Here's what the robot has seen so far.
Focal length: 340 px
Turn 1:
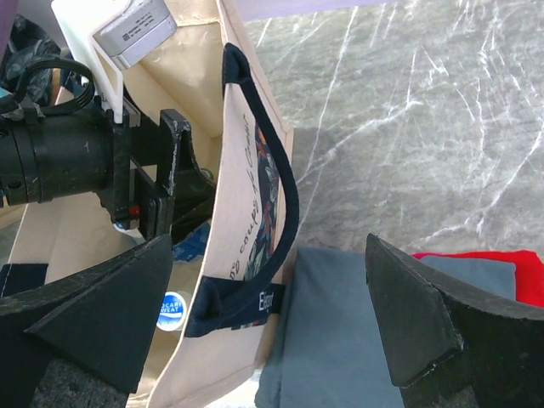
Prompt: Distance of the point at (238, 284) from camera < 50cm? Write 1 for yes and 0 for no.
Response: 1

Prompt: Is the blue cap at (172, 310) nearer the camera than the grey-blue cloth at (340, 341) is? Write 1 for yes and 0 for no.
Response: 1

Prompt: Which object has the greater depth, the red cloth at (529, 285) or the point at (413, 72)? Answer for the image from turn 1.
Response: Seen from the camera, of the red cloth at (529, 285) and the point at (413, 72) the further one is the point at (413, 72).

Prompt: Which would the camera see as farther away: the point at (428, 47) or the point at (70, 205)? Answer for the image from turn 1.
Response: Of the two, the point at (428, 47) and the point at (70, 205), the farther is the point at (428, 47).

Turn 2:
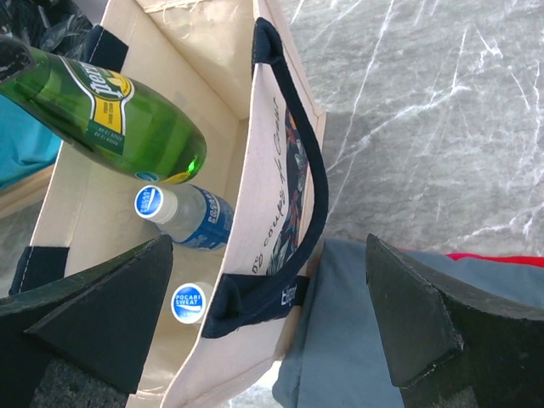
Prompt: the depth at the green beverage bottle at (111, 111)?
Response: The camera is separated from the green beverage bottle at (111, 111) by 19cm.

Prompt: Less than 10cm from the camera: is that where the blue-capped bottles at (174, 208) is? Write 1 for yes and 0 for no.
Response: 0

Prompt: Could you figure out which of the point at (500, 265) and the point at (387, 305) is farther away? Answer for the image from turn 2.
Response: From the camera's viewpoint, the farther of the point at (500, 265) and the point at (387, 305) is the point at (500, 265).

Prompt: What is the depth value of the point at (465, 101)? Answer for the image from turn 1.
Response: From where the picture was taken, the point at (465, 101) is about 47cm away.

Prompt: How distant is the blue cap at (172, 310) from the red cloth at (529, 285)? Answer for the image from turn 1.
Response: Measured in 3D, the distance from the red cloth at (529, 285) to the blue cap at (172, 310) is 36cm.

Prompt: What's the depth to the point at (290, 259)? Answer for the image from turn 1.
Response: From the lens, the point at (290, 259) is about 45cm away.

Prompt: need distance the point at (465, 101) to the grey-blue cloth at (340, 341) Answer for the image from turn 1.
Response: Between the point at (465, 101) and the grey-blue cloth at (340, 341), the distance is 37cm.

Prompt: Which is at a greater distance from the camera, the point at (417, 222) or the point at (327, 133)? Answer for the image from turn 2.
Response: Comparing the point at (327, 133) and the point at (417, 222), the more distant object is the point at (327, 133).

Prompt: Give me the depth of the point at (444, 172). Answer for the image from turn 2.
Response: From the look of it, the point at (444, 172) is 42cm from the camera.

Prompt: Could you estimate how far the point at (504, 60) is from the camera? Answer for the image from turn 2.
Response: Relative to the camera, the point at (504, 60) sits at a depth of 43cm.

